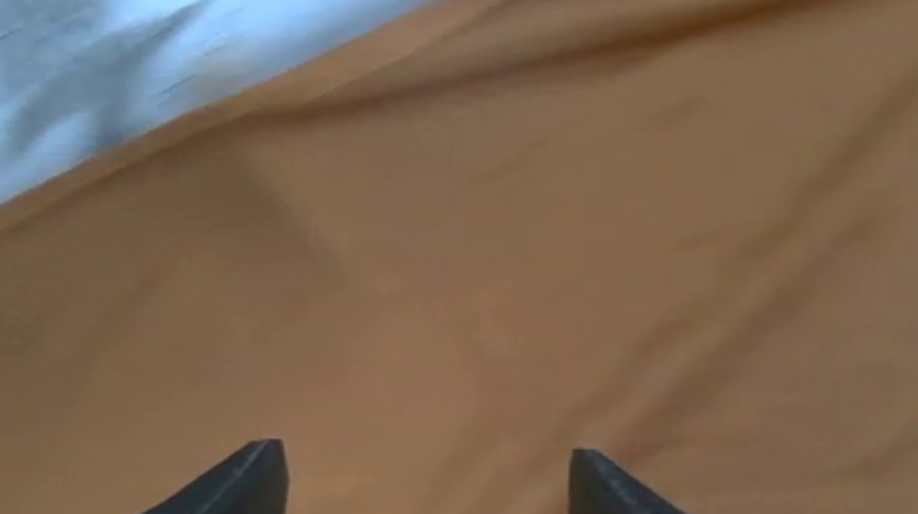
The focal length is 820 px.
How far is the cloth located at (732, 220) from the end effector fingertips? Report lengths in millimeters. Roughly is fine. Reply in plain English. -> Measured from the fingertips, the cloth located at (732, 220) is 158 mm away.
